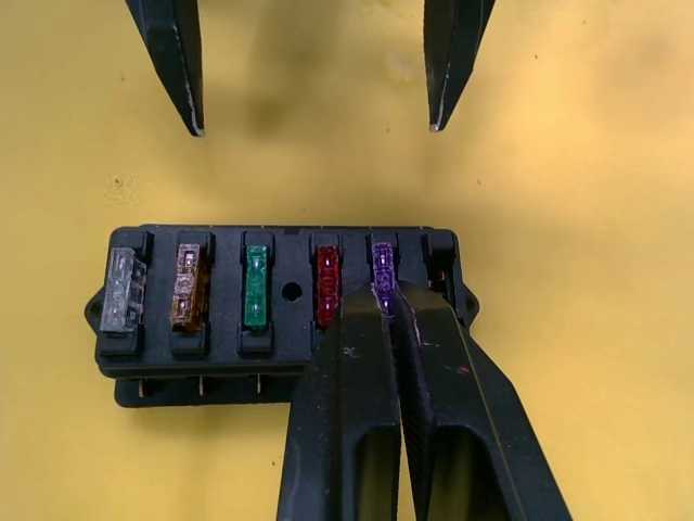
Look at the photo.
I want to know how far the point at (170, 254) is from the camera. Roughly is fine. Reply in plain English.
Looking through the camera, the point at (170, 254) is about 11 cm away.
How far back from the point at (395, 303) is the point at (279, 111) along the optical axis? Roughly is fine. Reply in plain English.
From the viewpoint, the point at (279, 111) is farther than the point at (395, 303) by approximately 6 cm.
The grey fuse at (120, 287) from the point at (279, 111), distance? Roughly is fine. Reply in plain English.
The distance of the grey fuse at (120, 287) from the point at (279, 111) is about 9 cm.
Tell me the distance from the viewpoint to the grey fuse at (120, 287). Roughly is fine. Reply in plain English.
The z-distance from the camera to the grey fuse at (120, 287) is 10 cm.
